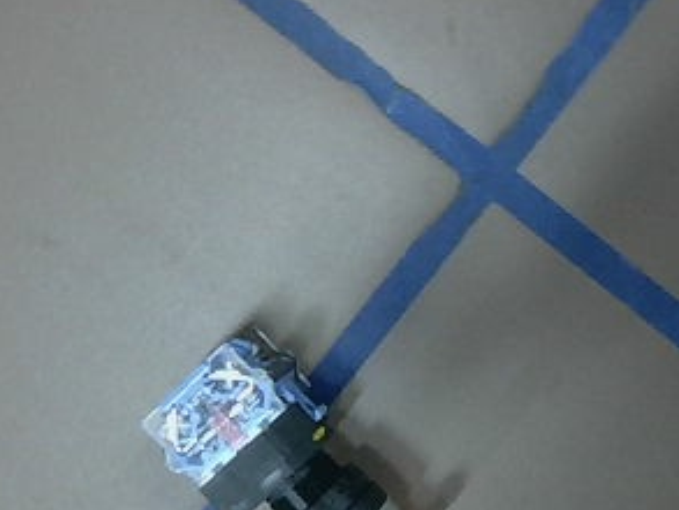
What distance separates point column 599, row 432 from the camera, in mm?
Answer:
291 millimeters
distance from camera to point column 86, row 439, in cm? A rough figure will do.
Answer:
31 centimeters
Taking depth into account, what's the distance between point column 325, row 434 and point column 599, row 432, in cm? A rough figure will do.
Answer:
8 centimeters
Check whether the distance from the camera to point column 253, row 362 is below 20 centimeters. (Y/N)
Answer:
N
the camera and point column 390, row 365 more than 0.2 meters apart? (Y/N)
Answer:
Y
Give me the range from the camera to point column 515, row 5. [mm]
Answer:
279 millimeters
